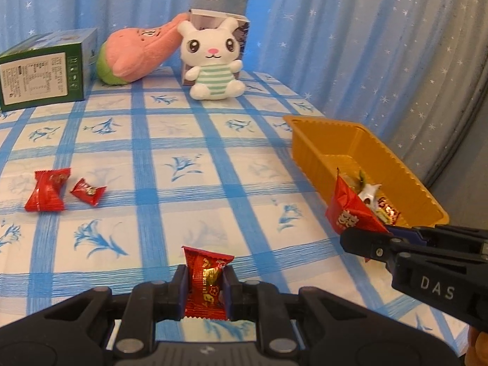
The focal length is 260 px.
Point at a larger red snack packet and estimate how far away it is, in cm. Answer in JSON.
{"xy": [205, 303], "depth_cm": 13.9}
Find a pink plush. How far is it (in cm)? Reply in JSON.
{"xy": [135, 52], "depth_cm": 46.6}
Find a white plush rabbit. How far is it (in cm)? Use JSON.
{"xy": [211, 51], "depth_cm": 44.9}
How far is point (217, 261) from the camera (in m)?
0.15
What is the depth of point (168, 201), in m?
0.31
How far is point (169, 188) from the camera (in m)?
0.33
